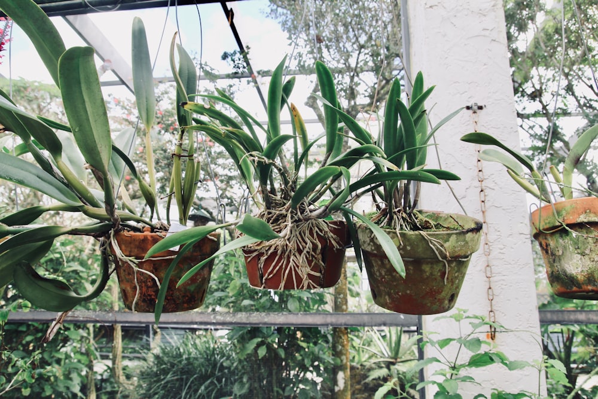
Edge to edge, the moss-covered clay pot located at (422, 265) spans 0.16 meters.
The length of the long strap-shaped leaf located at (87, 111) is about 0.20 meters.
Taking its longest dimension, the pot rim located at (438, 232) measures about 0.16 meters.
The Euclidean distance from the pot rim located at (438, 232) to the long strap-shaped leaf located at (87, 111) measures 0.45 meters.
